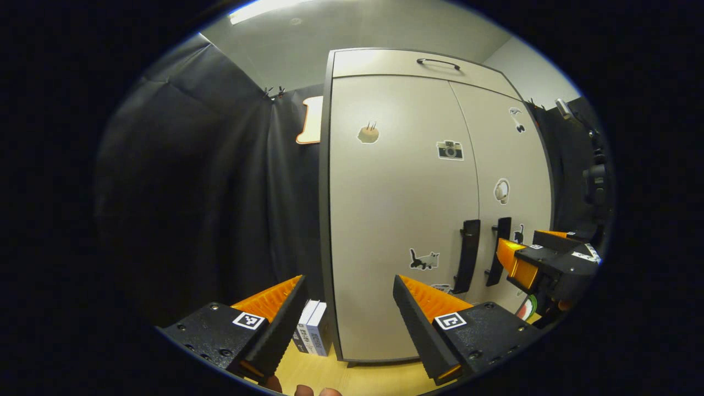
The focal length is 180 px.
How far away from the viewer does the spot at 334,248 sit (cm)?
The depth is 27.4 centimeters.
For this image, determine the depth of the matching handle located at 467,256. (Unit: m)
Estimated at 0.208 meters.
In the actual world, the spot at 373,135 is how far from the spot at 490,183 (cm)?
roughly 23.0 centimeters
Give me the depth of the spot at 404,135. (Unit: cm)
Depth: 26.0 centimeters.
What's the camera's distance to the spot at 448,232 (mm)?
Looks like 246 millimeters.
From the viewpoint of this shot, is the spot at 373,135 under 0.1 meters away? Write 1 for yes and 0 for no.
0
